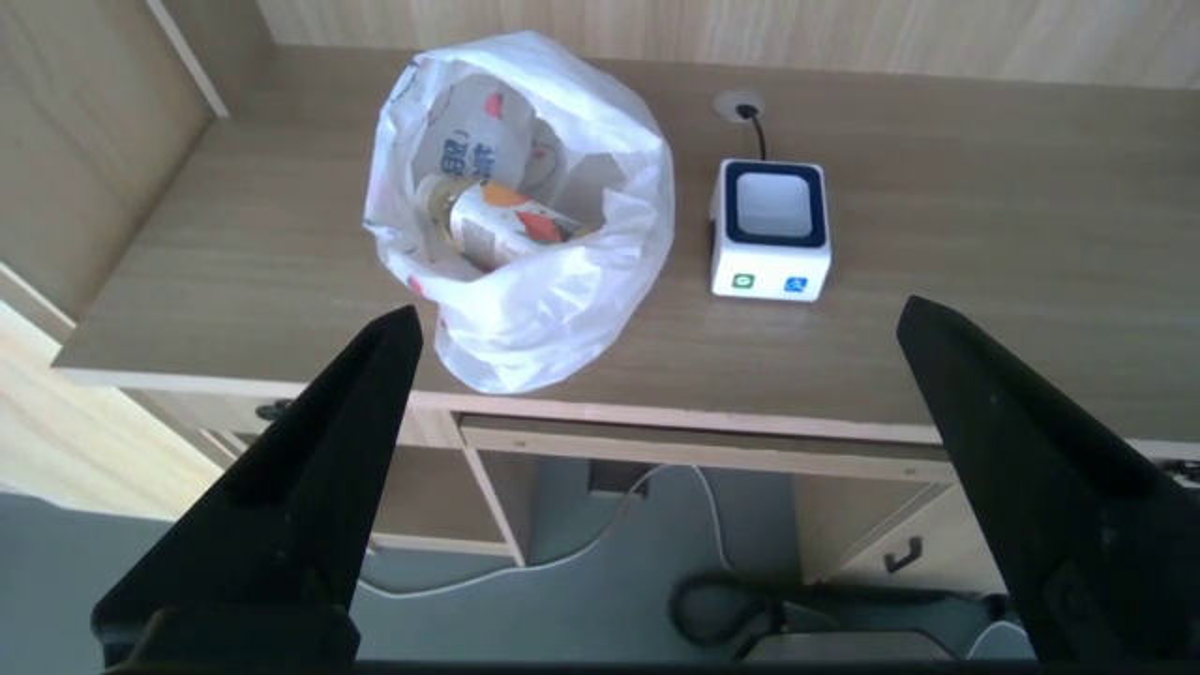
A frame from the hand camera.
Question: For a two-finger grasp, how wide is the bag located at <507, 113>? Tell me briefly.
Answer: The bag located at <507, 113> has a width of 25.8 centimetres.

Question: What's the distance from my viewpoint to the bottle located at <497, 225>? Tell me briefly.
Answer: The bottle located at <497, 225> has a depth from the camera of 52.2 centimetres.

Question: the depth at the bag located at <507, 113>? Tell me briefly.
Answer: The estimated depth of the bag located at <507, 113> from the camera is 60.8 centimetres.

